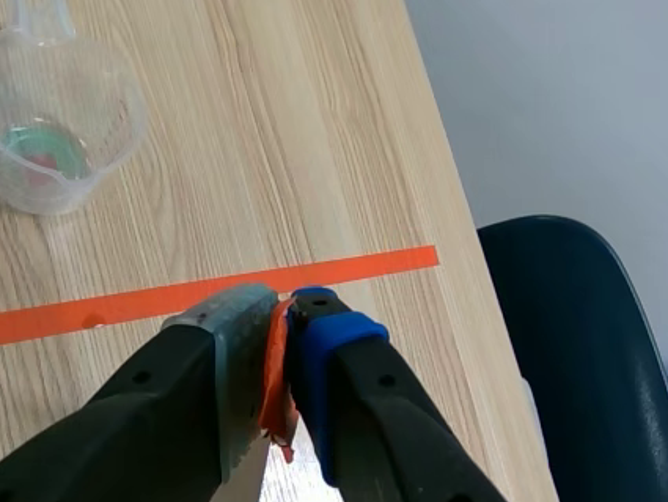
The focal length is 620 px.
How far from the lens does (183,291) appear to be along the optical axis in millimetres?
443

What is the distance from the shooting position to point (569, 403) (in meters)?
0.61

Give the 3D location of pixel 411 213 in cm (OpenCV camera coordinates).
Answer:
(7.3, -3.5, 58.5)

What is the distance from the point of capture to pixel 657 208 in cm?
124.8

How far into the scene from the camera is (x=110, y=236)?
0.43 m

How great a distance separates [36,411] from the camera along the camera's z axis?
36.9 centimetres

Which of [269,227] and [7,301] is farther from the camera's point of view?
[269,227]

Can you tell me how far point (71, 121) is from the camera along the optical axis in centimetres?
43.6

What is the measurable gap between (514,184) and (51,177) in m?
1.12

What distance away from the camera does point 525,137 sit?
46.99 inches

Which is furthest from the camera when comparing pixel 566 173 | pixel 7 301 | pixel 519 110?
pixel 566 173

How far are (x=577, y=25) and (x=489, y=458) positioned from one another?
0.72 meters

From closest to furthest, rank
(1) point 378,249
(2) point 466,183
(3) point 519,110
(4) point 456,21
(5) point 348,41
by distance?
1. (1) point 378,249
2. (5) point 348,41
3. (4) point 456,21
4. (3) point 519,110
5. (2) point 466,183

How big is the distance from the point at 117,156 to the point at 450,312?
33.0 centimetres

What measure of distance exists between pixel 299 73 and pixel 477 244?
24.0cm

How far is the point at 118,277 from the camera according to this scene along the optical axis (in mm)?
422

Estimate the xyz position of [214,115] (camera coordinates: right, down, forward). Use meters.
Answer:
(-0.095, -0.107, 0.501)

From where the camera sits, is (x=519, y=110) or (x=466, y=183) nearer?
(x=519, y=110)

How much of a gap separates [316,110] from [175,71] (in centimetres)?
12.8

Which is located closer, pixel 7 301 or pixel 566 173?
pixel 7 301

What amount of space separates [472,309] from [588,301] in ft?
0.40

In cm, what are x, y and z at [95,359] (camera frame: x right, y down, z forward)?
(-15.5, 7.1, 39.7)

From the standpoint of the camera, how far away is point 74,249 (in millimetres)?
411
